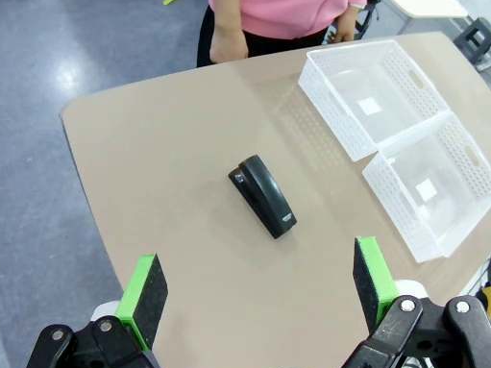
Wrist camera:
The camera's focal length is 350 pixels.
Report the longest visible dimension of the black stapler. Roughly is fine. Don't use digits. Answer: one hundred eleven millimetres
